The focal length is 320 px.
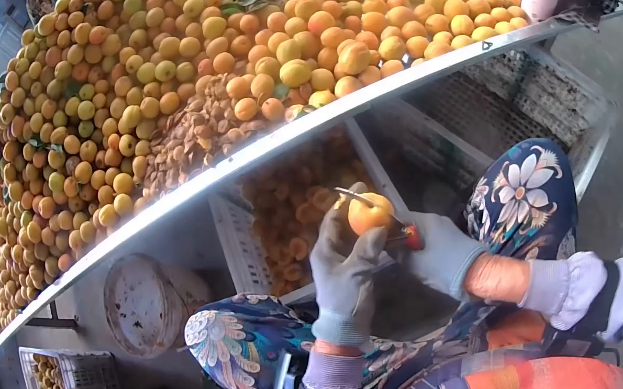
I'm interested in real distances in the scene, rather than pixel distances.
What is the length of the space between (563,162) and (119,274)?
1.01 metres

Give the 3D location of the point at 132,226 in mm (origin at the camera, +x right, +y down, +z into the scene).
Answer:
(-316, 53, 495)

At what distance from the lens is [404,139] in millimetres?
825

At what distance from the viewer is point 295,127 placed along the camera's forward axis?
0.44 m

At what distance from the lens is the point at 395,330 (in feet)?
2.55

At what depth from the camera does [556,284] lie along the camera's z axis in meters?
0.21

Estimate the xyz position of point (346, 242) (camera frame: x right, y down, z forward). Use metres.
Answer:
(0.033, 0.045, 0.302)

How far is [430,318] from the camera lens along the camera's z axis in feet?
2.40

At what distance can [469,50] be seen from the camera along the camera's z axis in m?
0.40

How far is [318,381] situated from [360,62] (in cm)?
40.8

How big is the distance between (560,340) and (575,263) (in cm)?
8.2

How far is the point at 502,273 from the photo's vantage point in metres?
0.25

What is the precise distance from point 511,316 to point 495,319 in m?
0.03

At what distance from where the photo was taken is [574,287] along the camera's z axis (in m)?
0.20

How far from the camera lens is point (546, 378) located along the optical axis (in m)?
0.18

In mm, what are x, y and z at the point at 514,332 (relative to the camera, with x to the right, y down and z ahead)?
(241, 174, 311)
